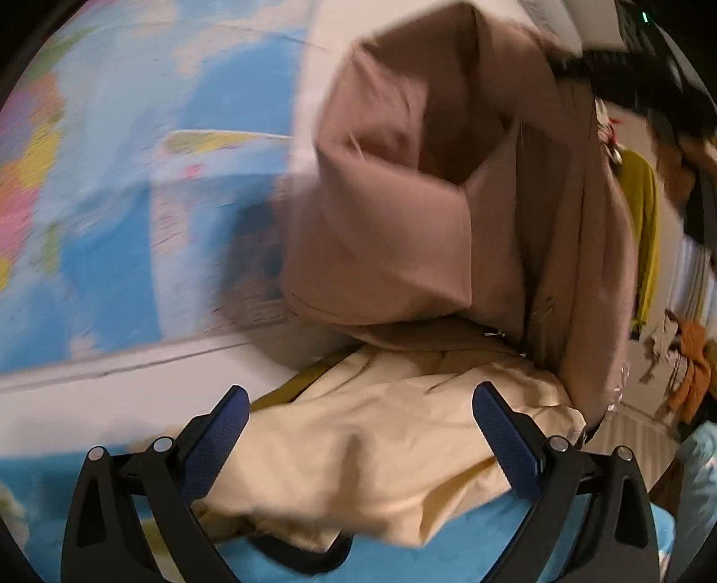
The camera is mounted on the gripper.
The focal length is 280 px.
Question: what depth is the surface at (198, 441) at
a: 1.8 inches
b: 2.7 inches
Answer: b: 2.7 inches

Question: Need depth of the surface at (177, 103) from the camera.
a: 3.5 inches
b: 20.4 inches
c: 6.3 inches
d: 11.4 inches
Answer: c: 6.3 inches

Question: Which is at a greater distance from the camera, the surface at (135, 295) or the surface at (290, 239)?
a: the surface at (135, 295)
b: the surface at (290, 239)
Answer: b: the surface at (290, 239)

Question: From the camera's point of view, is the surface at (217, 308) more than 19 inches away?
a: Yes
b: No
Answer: b: No

